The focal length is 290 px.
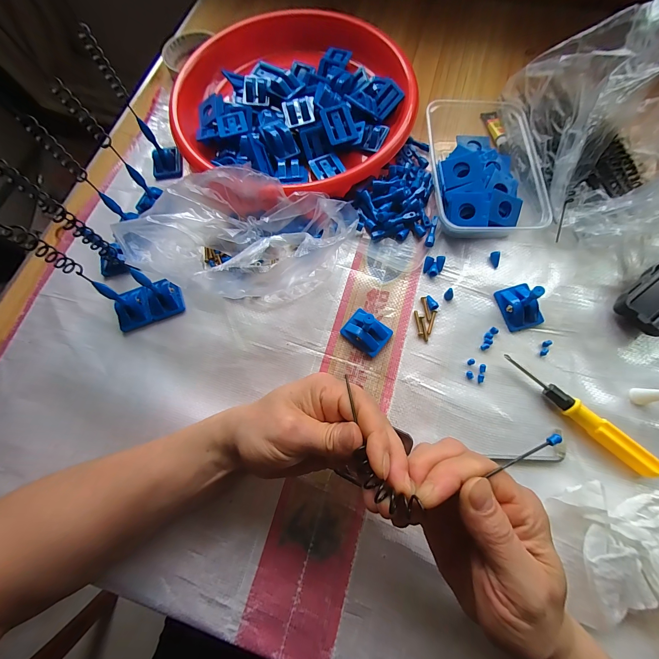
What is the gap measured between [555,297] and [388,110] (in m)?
0.303

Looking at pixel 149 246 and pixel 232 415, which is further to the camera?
pixel 149 246

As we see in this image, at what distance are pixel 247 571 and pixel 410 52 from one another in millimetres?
662

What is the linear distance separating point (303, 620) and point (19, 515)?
0.716ft

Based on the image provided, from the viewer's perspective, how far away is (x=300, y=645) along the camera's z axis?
22.8 centimetres

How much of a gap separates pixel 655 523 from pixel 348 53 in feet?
1.989

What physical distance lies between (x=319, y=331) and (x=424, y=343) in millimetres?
108

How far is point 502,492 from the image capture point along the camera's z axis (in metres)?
0.166

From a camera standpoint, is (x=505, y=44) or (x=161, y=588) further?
(x=505, y=44)

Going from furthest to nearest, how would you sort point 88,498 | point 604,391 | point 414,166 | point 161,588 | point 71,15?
1. point 71,15
2. point 414,166
3. point 604,391
4. point 161,588
5. point 88,498

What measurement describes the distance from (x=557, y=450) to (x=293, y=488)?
9.33 inches

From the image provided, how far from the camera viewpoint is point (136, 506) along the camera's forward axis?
0.693 ft

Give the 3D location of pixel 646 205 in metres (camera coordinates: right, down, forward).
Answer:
(0.295, -0.115, 0.273)

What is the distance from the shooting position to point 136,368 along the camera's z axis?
0.297 meters

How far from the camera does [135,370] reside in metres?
0.296

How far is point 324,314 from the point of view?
31.2 centimetres

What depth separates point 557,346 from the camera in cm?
29.0

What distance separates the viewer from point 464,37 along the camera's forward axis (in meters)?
0.436

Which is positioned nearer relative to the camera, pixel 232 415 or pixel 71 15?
pixel 232 415

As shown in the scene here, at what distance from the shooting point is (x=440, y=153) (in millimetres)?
361

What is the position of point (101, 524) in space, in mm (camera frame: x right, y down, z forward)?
(-160, 137, 206)

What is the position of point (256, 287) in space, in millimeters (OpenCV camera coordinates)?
(-64, -37, 258)

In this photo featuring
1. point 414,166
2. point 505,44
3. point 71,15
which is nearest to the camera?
point 414,166
